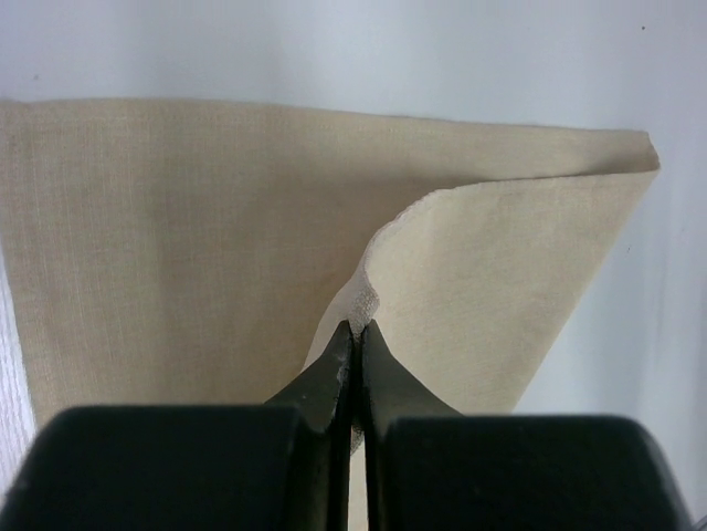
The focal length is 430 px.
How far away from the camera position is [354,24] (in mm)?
245

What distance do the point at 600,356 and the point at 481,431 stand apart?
0.46 metres

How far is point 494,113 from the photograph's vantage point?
1.010ft

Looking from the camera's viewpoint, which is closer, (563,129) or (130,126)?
(130,126)

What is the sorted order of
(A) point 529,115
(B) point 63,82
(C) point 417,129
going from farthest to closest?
(A) point 529,115 → (C) point 417,129 → (B) point 63,82

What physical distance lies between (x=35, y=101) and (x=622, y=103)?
16.88 inches

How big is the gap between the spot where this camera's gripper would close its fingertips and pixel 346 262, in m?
0.12

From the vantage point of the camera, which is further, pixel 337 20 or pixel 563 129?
pixel 563 129

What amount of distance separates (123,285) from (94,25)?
0.12 m

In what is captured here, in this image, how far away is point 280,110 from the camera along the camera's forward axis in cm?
23.1

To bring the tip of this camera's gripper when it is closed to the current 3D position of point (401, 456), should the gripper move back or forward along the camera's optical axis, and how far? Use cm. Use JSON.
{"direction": "back", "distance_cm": 11.3}

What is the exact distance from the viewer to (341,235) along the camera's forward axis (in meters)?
0.26

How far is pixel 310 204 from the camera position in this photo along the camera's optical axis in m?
0.25

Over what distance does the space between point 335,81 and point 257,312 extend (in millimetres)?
138

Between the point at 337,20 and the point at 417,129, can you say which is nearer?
the point at 337,20

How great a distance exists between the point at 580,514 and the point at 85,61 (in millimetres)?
233

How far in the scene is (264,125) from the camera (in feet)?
0.75

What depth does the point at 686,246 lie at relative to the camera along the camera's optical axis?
0.48m

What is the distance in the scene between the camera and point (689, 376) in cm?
53.8

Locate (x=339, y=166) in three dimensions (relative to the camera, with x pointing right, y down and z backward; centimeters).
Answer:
(-1.2, -5.9, -25.4)

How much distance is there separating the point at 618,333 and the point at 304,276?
1.161 feet

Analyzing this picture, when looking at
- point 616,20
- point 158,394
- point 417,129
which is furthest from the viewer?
point 616,20

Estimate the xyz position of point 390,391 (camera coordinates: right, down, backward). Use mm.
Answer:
(6, 24, -84)

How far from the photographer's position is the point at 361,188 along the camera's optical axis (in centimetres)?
26.3

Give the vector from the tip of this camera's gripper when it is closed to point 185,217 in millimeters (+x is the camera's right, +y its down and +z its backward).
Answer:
(-86, -44, -66)

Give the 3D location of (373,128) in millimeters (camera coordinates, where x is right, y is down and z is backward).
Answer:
(9, -84, -261)

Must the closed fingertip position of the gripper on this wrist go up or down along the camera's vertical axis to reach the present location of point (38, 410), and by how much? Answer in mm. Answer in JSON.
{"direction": "down", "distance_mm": 47}
